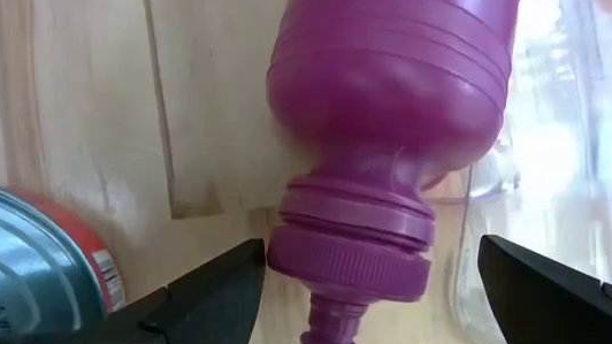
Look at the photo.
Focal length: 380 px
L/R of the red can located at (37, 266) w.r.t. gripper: left
